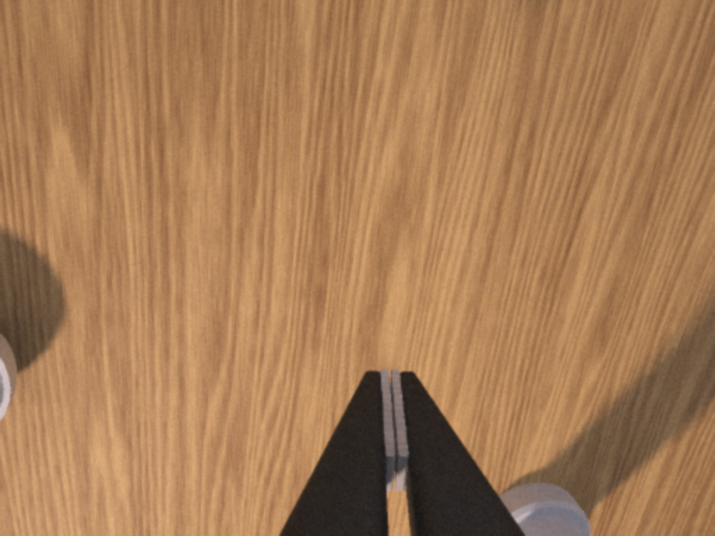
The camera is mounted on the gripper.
Question: the depth at the spot at pixel [562, 377]?
Answer: The picture puts the spot at pixel [562, 377] at a depth of 31.5cm.

Question: Camera-to-spot at pixel [306, 224] range?
Answer: The spot at pixel [306, 224] lies at roughly 25.3cm from the camera.

Question: What is the direct line distance between the spot at pixel [489, 186] and the spot at pixel [562, 377]?
Answer: As the crow flies, the spot at pixel [489, 186] to the spot at pixel [562, 377] is 15.3cm.

Question: Which is at a greater distance from the camera, the spot at pixel [333, 164] or the spot at pixel [538, 381]?
Answer: Of the spot at pixel [333, 164] and the spot at pixel [538, 381], the more remote from the camera is the spot at pixel [538, 381].

Question: I want the one farther from the camera, the spot at pixel [461, 422] or the spot at pixel [90, 411].
Answer: In terms of distance to the camera, between the spot at pixel [461, 422] and the spot at pixel [90, 411] the larger belongs to the spot at pixel [461, 422].

